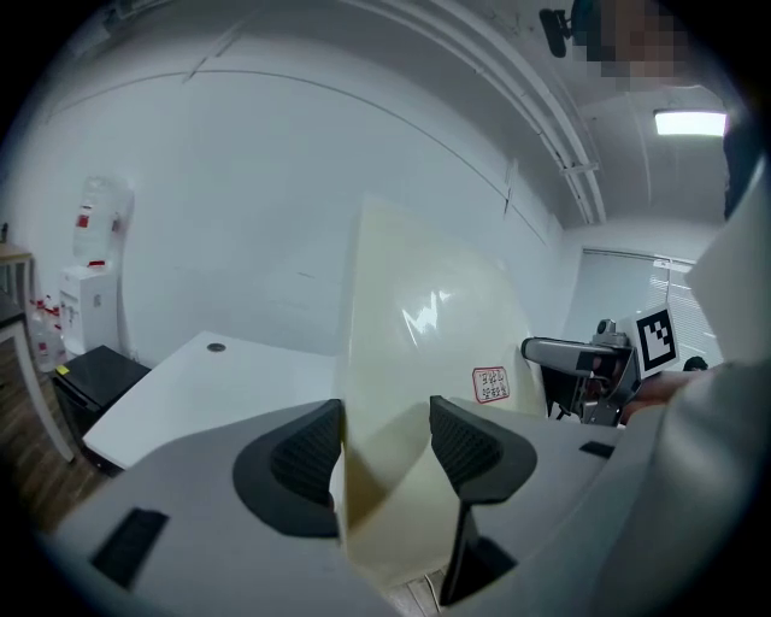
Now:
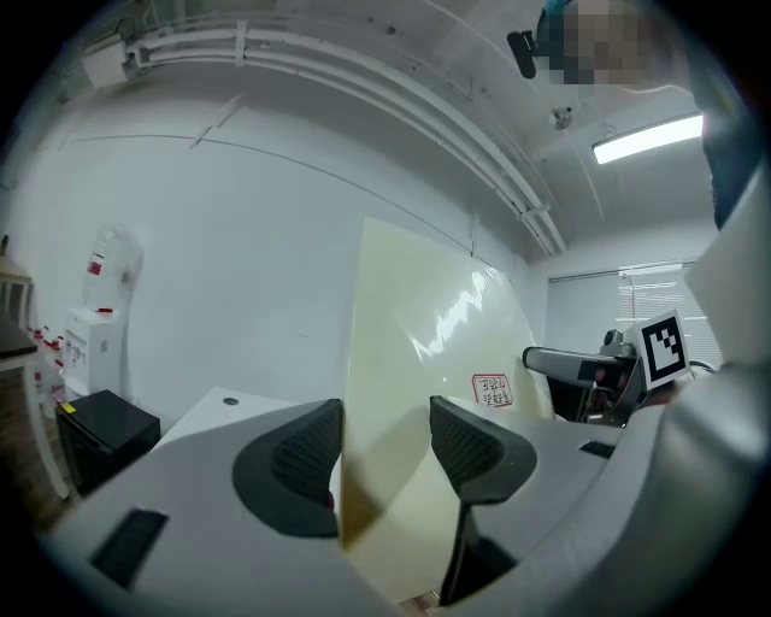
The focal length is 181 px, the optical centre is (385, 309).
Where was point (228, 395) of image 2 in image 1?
[214, 341]
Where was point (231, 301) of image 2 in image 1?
[225, 236]
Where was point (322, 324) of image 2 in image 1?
[327, 263]
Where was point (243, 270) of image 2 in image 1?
[238, 200]
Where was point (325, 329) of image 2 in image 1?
[331, 269]
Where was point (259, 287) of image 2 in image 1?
[256, 218]
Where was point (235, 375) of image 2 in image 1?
[230, 319]
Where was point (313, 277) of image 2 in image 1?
[319, 207]
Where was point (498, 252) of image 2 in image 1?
[534, 207]
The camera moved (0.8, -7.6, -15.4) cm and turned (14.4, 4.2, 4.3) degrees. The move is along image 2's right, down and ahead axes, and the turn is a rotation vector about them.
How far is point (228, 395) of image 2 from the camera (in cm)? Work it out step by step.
Same point in image 1: (214, 341)
Lens distortion: too large to triangulate
Depth ≈ 58.3 cm
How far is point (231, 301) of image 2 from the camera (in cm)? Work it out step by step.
Same point in image 1: (225, 236)
Lens distortion: too large to triangulate
Depth ≈ 81.2 cm
